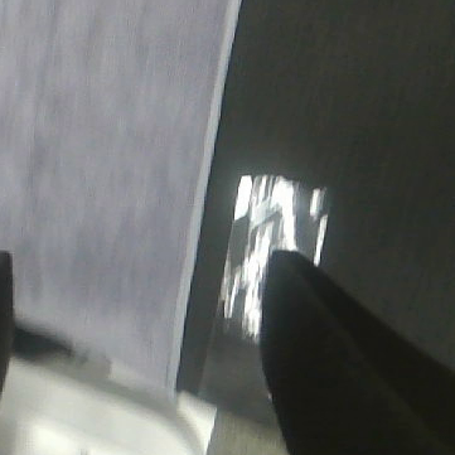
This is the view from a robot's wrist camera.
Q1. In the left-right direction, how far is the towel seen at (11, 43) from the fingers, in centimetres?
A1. Left by 6.3cm.

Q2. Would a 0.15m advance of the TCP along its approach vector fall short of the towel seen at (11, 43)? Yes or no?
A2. Yes.

